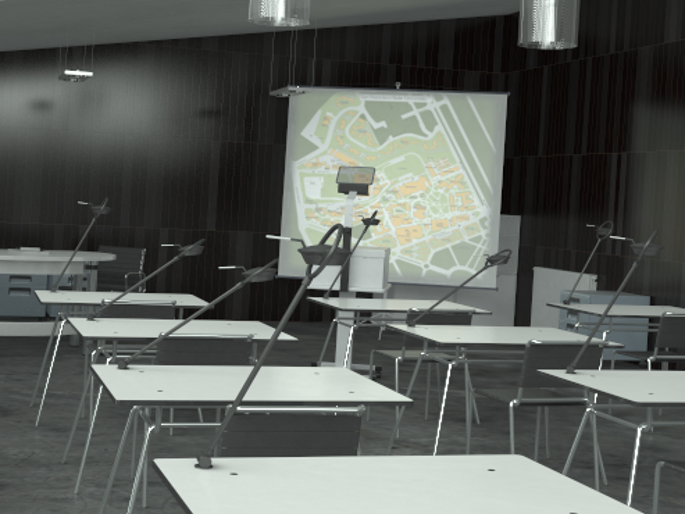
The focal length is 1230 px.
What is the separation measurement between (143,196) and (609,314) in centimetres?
572

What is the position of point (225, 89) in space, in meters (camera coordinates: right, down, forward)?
(-1.14, -1.63, 11.91)

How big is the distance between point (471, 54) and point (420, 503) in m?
10.6

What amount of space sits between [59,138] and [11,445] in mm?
6042

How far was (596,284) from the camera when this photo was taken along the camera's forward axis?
10891 millimetres

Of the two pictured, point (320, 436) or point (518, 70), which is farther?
point (518, 70)

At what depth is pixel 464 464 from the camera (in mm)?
2875

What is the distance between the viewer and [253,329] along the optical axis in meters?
5.45

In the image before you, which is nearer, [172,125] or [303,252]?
[303,252]

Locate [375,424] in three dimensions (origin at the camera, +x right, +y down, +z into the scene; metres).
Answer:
(0.18, 0.93, 6.94)

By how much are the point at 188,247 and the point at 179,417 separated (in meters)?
1.71

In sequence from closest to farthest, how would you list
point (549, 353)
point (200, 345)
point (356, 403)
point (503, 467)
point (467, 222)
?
point (503, 467)
point (356, 403)
point (200, 345)
point (549, 353)
point (467, 222)

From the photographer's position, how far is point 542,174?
39.1ft

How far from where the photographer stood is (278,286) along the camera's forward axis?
12.2 meters

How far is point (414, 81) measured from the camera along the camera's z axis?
12.5 metres

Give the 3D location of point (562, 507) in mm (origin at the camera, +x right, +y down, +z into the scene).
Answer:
(440, 503, 2520)

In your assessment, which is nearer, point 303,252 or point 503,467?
point 303,252

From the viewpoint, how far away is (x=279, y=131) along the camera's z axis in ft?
39.7

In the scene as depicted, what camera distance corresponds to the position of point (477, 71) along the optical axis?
12727 mm

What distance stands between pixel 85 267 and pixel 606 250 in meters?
4.52

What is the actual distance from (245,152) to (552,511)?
974cm

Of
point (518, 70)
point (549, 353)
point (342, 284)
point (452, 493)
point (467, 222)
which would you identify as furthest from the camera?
point (518, 70)

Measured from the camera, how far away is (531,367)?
17.5 feet
